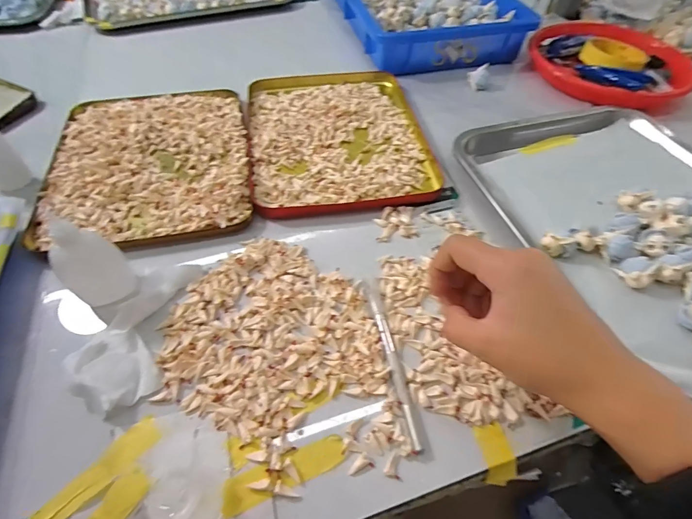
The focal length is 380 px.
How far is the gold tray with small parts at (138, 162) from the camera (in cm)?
41.4
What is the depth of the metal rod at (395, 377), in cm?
29.1
